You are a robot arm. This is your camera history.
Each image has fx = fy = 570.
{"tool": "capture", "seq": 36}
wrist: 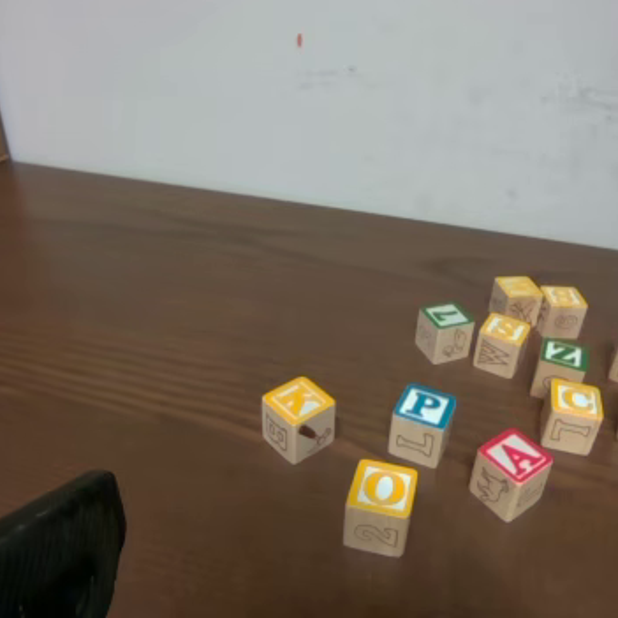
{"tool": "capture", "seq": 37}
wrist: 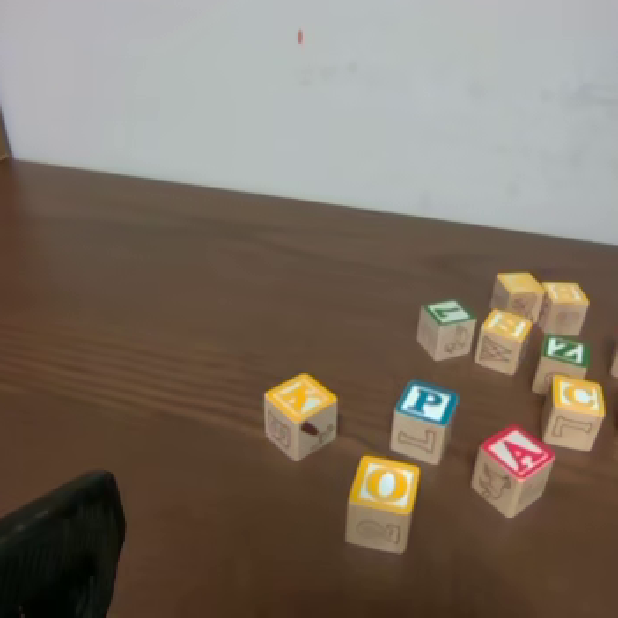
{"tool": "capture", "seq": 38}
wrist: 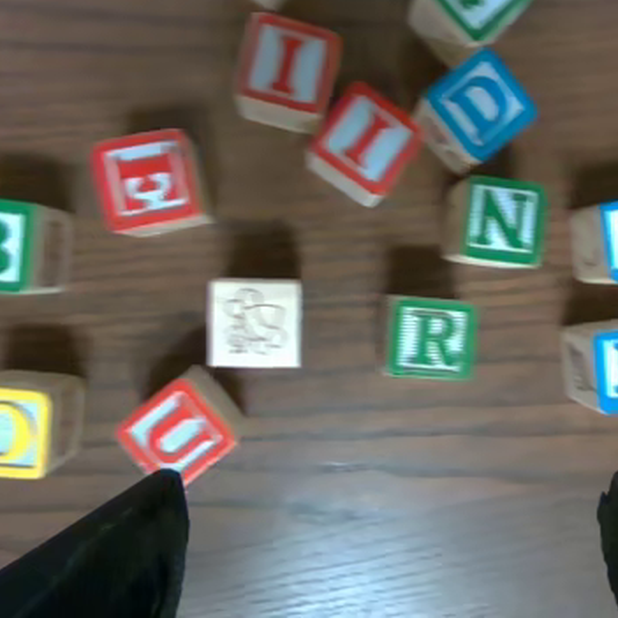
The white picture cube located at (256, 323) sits 0.196 m from the camera.
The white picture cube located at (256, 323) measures 0.032 m across.
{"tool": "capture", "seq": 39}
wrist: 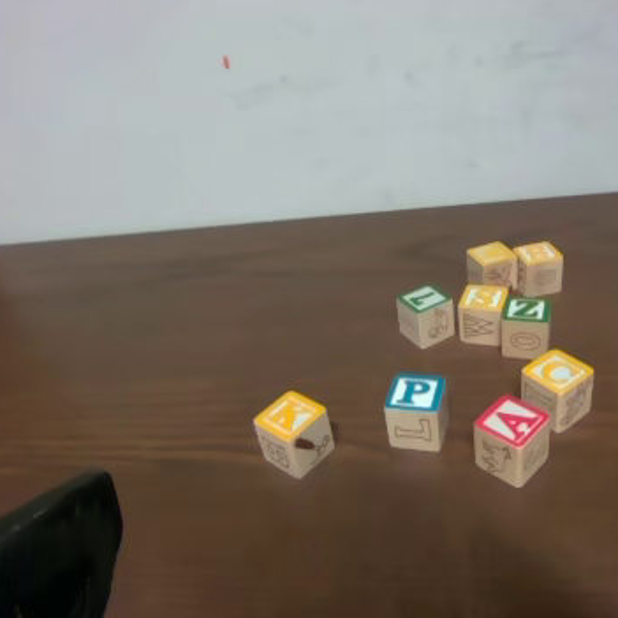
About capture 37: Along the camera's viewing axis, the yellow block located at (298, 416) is 0.303 m out.
